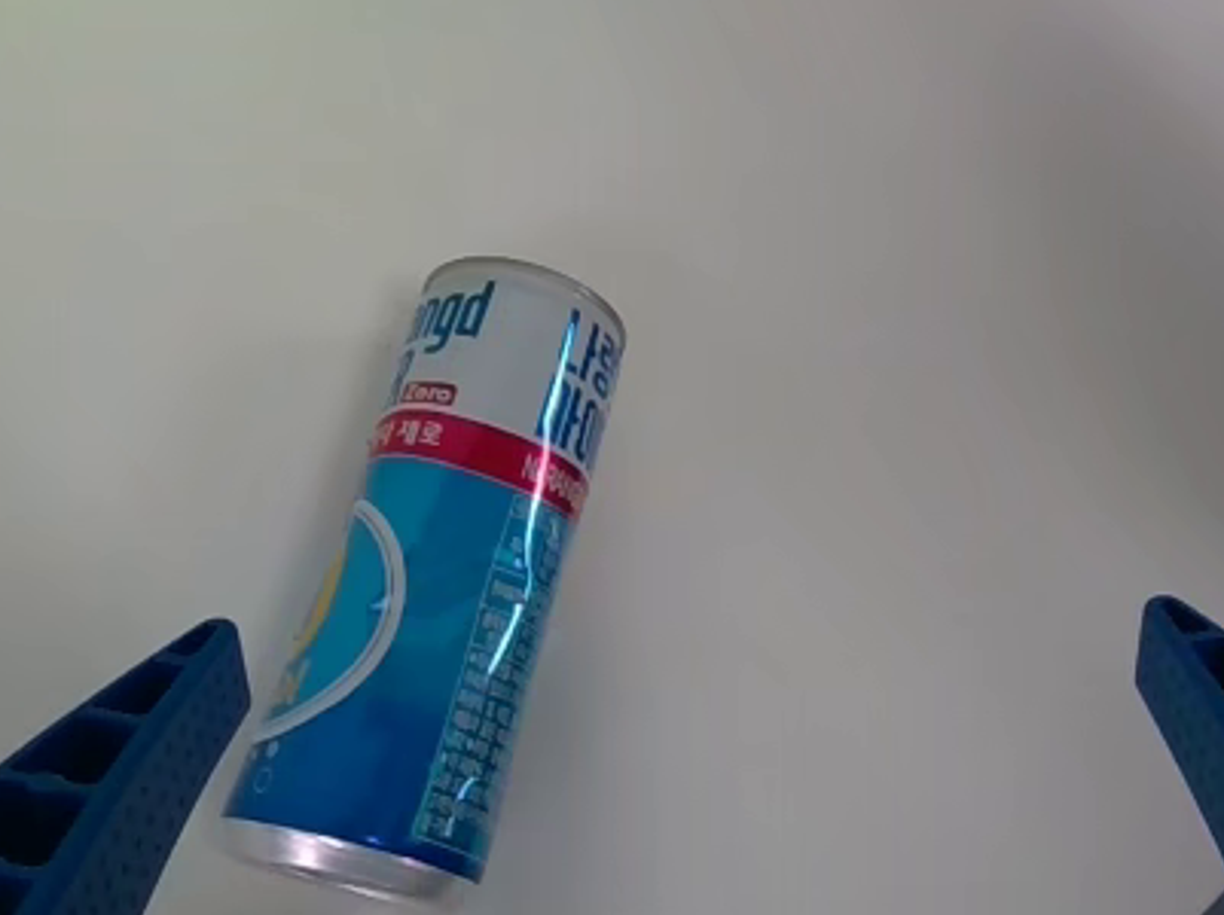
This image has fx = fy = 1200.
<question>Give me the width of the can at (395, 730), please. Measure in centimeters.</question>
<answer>Around 4.4 centimeters, I'd say.</answer>
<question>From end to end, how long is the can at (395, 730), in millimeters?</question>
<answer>Somewhere around 133 millimeters.</answer>
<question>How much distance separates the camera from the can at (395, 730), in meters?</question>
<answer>Somewhere near 0.227 meters.</answer>
